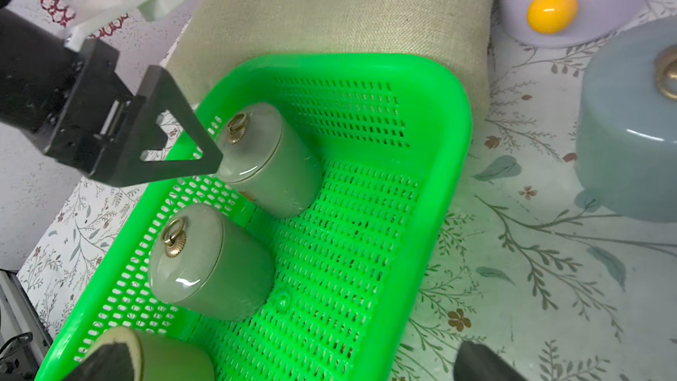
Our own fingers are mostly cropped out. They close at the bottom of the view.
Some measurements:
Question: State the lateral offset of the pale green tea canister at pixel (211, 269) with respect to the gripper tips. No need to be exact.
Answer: 7 centimetres to the left

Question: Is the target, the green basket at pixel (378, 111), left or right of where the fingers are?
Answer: right

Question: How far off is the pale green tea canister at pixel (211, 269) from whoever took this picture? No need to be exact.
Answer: about 27 centimetres

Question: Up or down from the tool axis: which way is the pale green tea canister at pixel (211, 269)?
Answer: down

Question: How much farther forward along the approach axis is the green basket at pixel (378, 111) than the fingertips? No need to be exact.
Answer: about 23 centimetres

